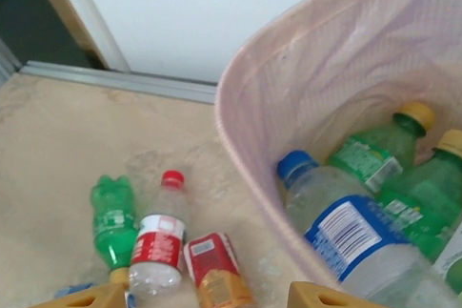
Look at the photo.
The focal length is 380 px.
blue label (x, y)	[350, 234]
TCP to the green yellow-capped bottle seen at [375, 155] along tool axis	21 cm.
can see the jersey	NO.
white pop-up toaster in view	NO.
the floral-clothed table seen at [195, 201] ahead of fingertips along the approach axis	No floral-clothed table visible.
